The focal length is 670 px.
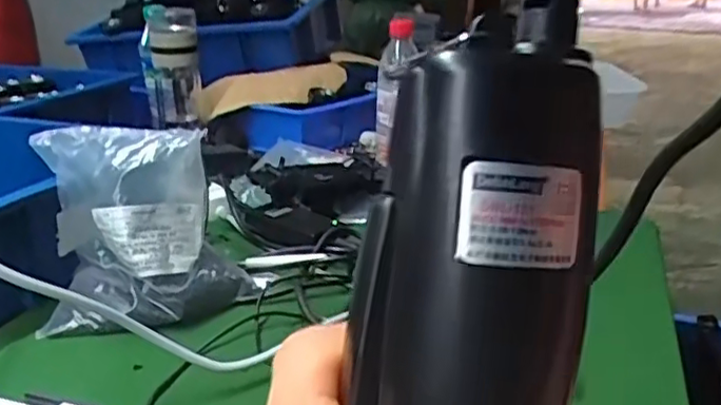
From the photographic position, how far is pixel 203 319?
58.2 cm

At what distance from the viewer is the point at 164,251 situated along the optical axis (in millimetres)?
580

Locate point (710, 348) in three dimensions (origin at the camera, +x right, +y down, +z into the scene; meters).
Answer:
(0.474, 0.197, 0.902)

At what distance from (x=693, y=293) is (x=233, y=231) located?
208.9 centimetres

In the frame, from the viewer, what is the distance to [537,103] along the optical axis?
11.6cm

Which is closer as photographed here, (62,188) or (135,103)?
(62,188)

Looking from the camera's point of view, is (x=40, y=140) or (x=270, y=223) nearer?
(x=40, y=140)

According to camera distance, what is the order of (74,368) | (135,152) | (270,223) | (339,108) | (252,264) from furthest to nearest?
(339,108), (270,223), (252,264), (135,152), (74,368)

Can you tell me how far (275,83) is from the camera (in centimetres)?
106.9

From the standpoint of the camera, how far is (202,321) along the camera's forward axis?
58.0 cm

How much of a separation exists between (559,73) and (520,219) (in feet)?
0.08

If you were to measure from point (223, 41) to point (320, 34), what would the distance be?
0.761ft

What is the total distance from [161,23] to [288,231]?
1.484ft

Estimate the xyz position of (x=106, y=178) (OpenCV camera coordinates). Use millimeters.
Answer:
(-223, -21, 587)

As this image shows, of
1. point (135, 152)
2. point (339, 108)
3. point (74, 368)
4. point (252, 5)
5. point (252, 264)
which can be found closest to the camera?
point (74, 368)

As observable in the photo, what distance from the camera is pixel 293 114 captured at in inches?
41.95

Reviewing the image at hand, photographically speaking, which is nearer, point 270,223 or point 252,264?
point 252,264

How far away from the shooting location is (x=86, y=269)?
616 mm

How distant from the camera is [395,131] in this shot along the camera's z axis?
13.6 cm

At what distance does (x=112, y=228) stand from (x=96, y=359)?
0.362 ft

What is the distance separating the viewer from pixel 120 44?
120.0 centimetres

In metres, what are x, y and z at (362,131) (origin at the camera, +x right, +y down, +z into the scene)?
(0.003, -0.126, 1.181)

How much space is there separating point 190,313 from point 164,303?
2.3cm
